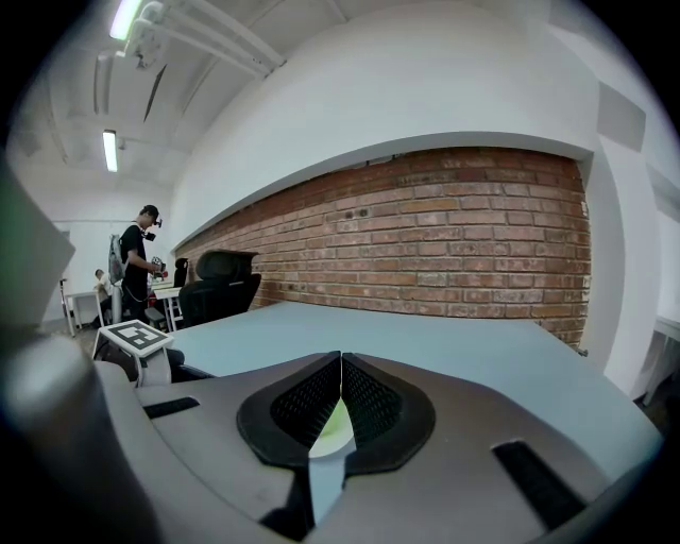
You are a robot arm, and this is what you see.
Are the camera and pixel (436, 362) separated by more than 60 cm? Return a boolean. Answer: false
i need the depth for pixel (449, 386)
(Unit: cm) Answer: Roughly 6.0 cm.
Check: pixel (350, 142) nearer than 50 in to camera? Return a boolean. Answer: true
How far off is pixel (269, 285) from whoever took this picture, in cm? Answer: Around 98.3 cm.
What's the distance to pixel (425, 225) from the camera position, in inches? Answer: I'd say 22.0 in.
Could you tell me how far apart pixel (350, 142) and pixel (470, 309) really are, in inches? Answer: Straight line: 31.0 in.
